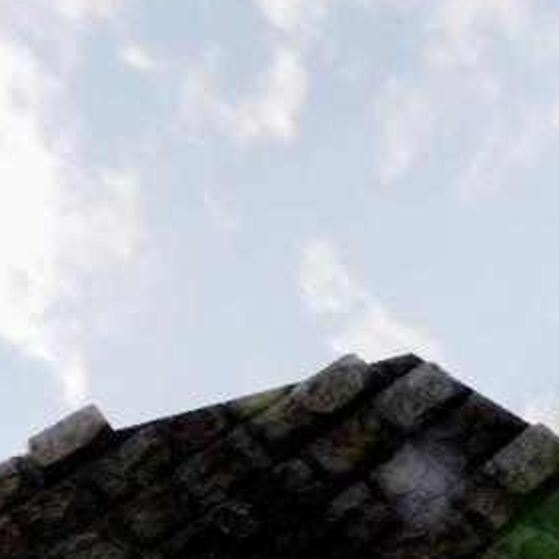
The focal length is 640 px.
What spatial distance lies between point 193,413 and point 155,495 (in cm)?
74

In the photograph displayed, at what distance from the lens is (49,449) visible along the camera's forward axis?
4.76m

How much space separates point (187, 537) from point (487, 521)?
1983 millimetres

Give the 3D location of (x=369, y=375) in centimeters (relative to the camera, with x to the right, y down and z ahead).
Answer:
(69, 75, 485)

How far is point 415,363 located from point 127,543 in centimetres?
250

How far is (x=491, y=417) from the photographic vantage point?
4411 mm

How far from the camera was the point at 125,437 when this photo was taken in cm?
482

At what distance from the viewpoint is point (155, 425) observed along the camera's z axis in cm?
486

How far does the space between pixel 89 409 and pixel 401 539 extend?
8.61ft

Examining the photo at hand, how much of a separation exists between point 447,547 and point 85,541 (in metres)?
2.42

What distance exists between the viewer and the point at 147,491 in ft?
14.5

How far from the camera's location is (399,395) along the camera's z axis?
4.64 metres

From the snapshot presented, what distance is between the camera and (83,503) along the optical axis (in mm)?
4419

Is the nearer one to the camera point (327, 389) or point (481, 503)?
point (481, 503)

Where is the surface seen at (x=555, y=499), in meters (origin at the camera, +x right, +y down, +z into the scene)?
(1.79, 1.41, 3.83)

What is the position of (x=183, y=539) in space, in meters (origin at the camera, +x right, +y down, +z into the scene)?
(-0.65, 1.73, 4.06)

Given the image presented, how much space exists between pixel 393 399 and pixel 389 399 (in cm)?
3

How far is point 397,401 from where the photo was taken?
460 cm

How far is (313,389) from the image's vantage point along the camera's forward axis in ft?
15.8
